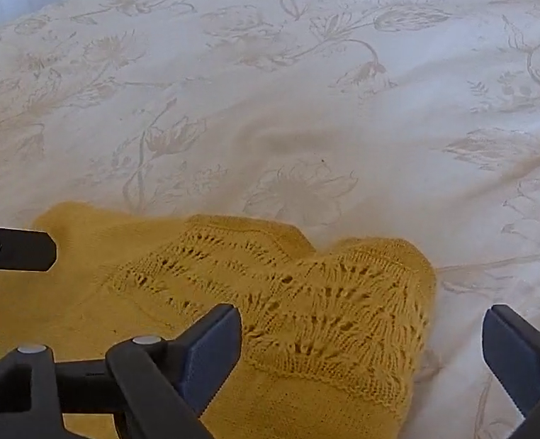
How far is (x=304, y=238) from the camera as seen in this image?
23.9 cm

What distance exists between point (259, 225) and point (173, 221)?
48 mm

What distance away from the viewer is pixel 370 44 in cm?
38.8

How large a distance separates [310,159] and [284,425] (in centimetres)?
18.3

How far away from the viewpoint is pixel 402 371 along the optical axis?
17.0cm

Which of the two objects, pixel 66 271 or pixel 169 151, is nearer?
pixel 66 271

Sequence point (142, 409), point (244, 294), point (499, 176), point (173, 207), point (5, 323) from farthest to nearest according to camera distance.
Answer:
point (173, 207), point (499, 176), point (5, 323), point (244, 294), point (142, 409)

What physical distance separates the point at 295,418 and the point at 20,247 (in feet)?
0.490

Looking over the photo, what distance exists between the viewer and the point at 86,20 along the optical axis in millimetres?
624

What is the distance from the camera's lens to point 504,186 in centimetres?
25.5

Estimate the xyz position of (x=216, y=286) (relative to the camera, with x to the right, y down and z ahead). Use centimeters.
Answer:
(-2.2, 2.7, 21.7)

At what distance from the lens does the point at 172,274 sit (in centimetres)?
22.8

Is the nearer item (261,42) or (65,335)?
(65,335)

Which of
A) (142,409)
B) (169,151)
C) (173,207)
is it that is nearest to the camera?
(142,409)

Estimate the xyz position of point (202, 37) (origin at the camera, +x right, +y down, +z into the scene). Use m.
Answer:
(-0.068, -0.169, 0.479)

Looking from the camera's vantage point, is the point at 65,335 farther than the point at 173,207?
No

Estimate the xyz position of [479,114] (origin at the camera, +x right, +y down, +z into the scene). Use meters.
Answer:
(0.130, -0.066, 0.308)

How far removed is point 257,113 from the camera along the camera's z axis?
0.365 metres

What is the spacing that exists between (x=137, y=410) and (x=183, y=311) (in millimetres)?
139

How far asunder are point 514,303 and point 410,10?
308mm

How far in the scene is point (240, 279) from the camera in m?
0.216

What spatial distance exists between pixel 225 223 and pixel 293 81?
17.0 cm

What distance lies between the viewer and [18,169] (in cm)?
39.2
